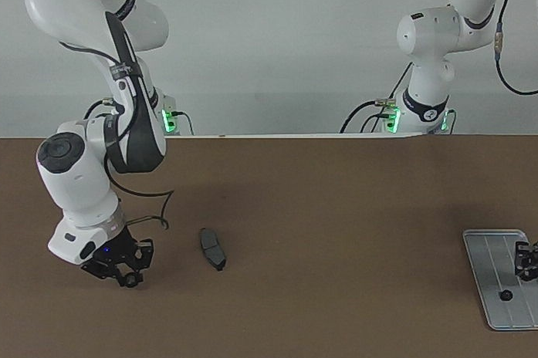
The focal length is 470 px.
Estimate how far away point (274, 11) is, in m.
1.624
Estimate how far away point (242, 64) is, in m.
1.796
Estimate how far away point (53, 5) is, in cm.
71.6
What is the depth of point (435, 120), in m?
1.353
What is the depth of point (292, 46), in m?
1.745
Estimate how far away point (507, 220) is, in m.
1.093
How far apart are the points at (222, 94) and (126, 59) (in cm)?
118.7
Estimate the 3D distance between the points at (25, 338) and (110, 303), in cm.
16.5
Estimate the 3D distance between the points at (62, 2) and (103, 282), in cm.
52.6
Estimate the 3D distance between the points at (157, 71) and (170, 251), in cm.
102.6
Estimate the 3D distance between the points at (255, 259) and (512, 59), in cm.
143.2
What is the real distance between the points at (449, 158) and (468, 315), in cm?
43.5
